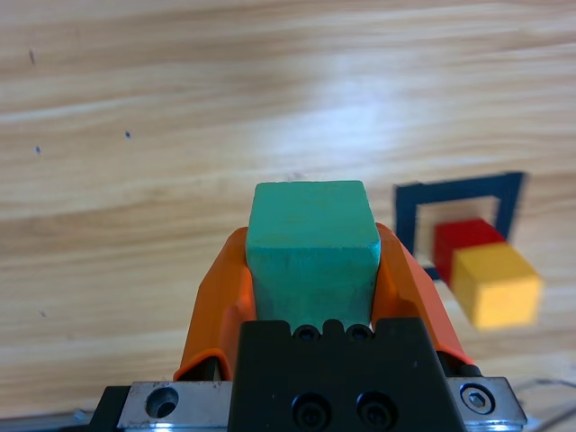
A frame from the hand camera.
When you look at this picture and think about how far things are from the camera, which would you say is nearer, the teal-green cube at pixel x=312, y=240 or the yellow cube at pixel x=495, y=285? Answer in a sentence. Answer: Depth-wise, of the teal-green cube at pixel x=312, y=240 and the yellow cube at pixel x=495, y=285, the nearer is the teal-green cube.
Edge to edge, how wide is the yellow cube at pixel x=495, y=285? (in cm) A rough figure will do. Answer in a sentence. Answer: Measured across, the yellow cube at pixel x=495, y=285 comes to 6 cm.
